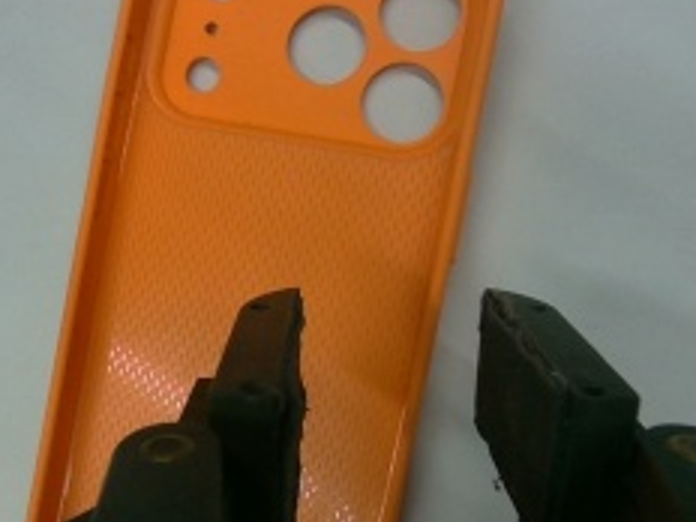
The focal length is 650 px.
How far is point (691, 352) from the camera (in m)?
0.13
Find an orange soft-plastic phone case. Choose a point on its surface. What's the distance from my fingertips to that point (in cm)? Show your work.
Where the fingertips would meet: pixel (386, 340), depth ≈ 11.2 cm
Orange soft-plastic phone case: pixel (259, 196), depth ≈ 13.8 cm
Forward = object depth - fingertip depth = 13.8 - 11.2 = 2.6 cm
Right of the fingertips ≈ -2.5 cm
Down from the fingertips ≈ -2.9 cm
Total distance = √(forward² + right² + down²) = √(2.6² + (-2.5)² + (-2.9)²) = 4.6 cm
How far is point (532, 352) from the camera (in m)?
0.08
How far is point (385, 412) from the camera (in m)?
0.13
